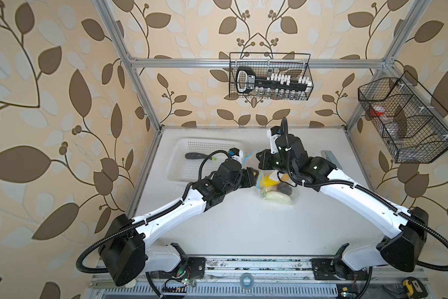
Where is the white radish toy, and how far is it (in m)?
(281, 198), 0.880 m
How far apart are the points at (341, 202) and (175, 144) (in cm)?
80.0
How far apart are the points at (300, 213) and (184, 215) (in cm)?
58.8
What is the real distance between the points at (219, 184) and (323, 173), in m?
0.297
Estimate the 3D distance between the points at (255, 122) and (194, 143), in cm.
41.4
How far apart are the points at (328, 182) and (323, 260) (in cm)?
45.3
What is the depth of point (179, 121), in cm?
124.5
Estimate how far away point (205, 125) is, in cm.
125.9
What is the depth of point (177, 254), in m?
0.645
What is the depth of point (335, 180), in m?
0.497
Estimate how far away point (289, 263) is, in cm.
77.2
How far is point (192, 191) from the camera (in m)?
0.560
